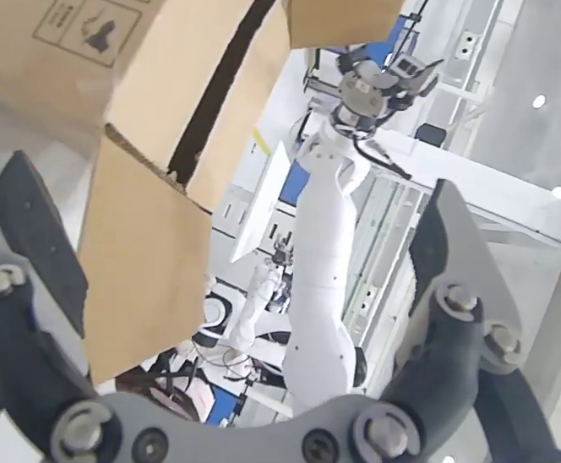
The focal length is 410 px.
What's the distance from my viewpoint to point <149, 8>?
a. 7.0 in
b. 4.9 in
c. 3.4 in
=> a
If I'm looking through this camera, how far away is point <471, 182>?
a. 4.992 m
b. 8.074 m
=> a
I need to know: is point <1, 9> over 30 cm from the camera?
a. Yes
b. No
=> b
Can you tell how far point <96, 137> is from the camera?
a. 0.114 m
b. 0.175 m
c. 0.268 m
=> b
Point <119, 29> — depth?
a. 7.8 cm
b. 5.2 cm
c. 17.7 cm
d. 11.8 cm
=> c
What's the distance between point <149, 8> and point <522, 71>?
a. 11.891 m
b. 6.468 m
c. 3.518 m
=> b
